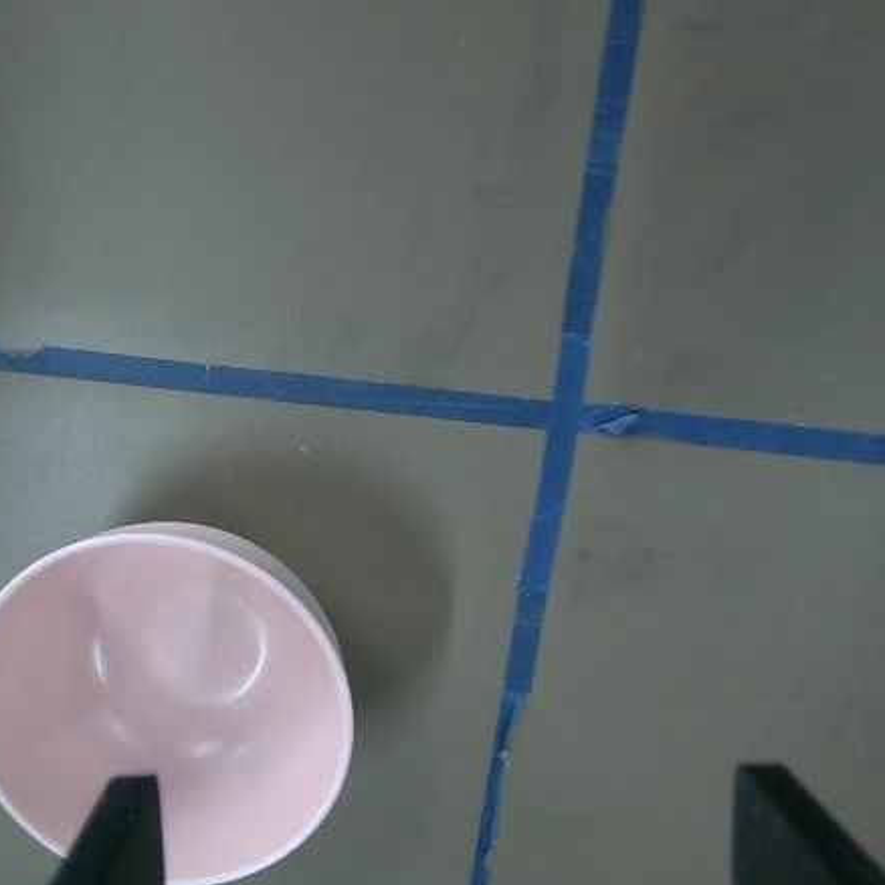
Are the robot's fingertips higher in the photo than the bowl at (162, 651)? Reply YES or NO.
NO
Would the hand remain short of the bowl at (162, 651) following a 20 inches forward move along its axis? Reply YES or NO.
NO
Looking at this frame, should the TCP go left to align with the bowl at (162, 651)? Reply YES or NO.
YES
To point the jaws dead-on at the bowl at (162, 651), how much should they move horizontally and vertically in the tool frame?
left by 3.4 inches; down by 1.2 inches
